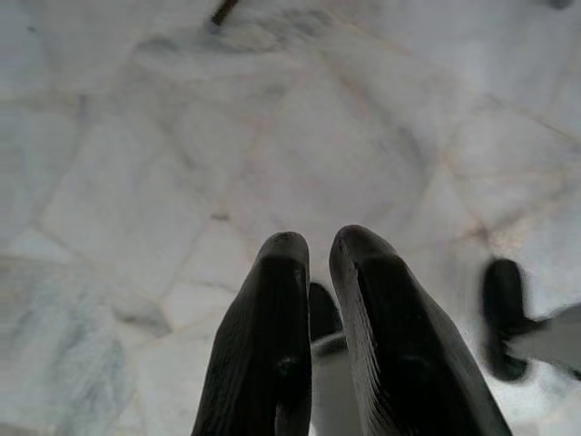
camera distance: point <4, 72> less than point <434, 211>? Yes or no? No.
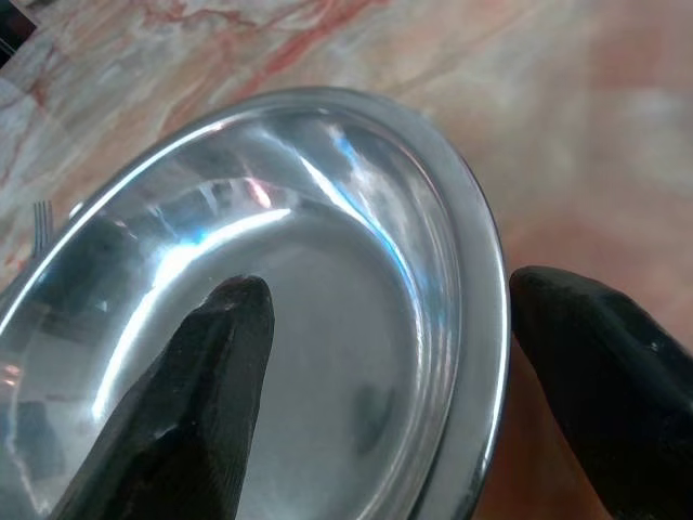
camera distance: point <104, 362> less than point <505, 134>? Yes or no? No.
